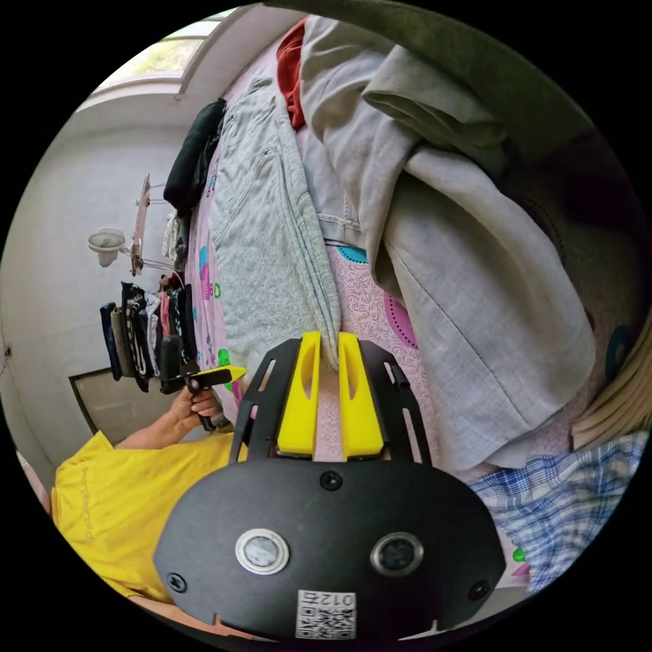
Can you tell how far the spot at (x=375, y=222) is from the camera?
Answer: I'd estimate 4.1 in.
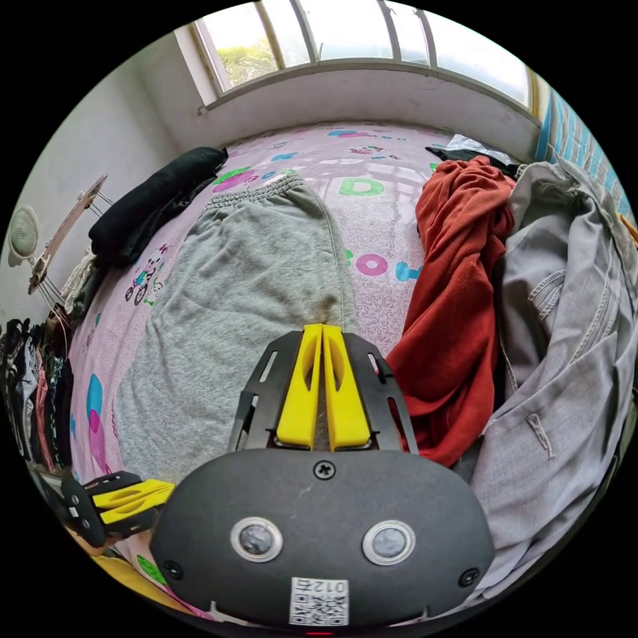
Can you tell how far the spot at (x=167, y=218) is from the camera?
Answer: I'd estimate 16.7 in.
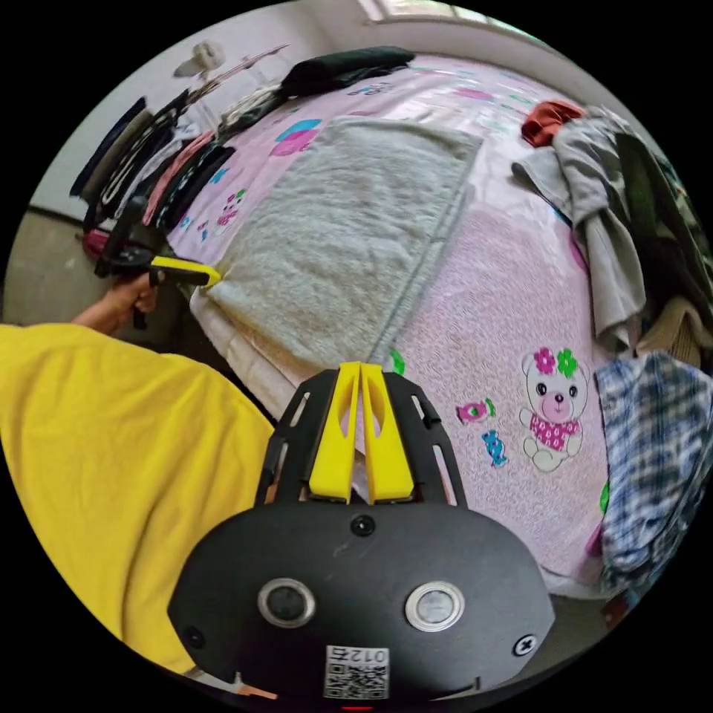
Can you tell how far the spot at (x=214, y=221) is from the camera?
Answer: I'd estimate 15.0 in.
